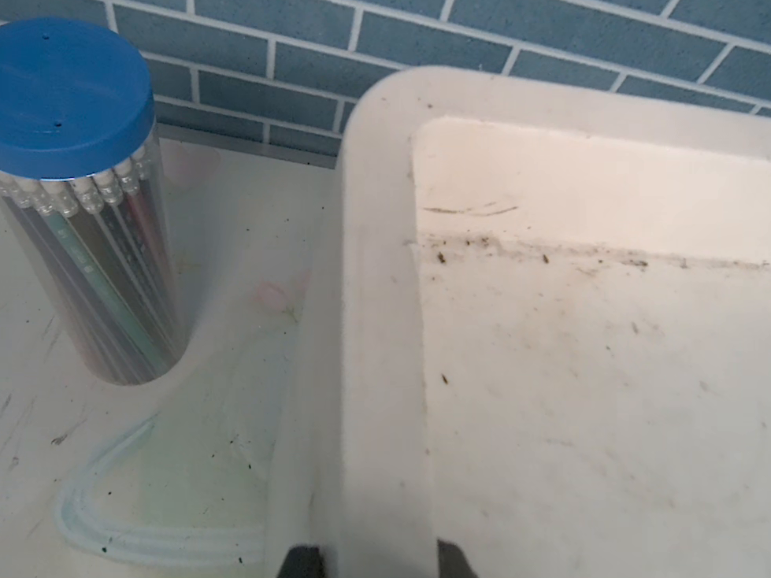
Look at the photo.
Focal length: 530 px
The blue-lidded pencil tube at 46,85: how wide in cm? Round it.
Approx. 7 cm
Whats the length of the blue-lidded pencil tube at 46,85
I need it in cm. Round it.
Approx. 19 cm
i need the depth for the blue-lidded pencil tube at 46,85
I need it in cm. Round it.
Approx. 19 cm
